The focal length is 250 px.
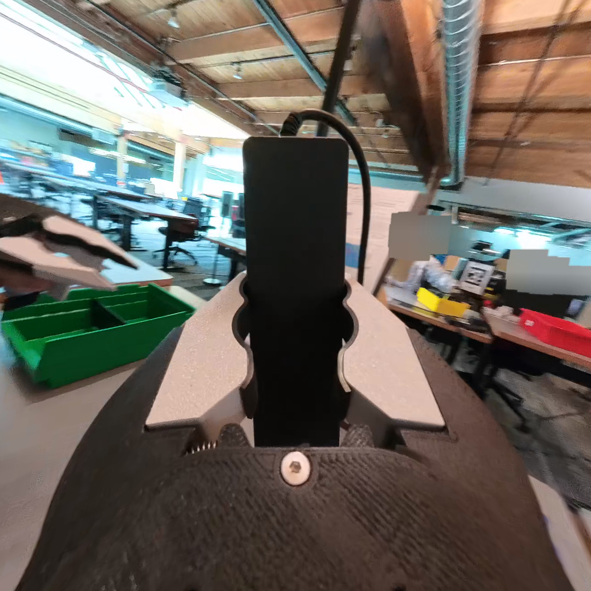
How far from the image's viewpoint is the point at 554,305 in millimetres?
1962

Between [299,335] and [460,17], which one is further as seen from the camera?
[460,17]

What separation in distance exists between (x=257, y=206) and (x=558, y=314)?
278.9cm

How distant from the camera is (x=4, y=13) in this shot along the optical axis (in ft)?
11.836

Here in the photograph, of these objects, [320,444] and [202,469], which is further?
[320,444]

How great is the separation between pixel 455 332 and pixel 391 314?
5.471 ft

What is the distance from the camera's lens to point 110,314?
547 mm

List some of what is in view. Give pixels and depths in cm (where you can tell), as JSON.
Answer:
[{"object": "thick black cable", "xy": [367, 198]}, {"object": "black USB hub", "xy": [294, 255], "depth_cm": 11.2}, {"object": "green divided bin", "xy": [89, 326]}]

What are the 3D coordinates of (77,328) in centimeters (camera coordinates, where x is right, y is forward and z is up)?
(-52.0, 59.1, -7.8)

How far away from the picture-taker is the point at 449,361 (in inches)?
69.24

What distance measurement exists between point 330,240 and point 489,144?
6.603 meters

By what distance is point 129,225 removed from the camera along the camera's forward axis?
3806mm

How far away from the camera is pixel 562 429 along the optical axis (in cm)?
196.8

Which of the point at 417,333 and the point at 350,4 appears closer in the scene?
the point at 417,333

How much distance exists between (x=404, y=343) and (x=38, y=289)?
14.42 inches

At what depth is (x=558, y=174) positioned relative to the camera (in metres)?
4.986

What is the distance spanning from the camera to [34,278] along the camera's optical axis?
0.257 meters

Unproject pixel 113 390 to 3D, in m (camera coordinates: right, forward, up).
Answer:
(-0.336, 0.458, -0.175)
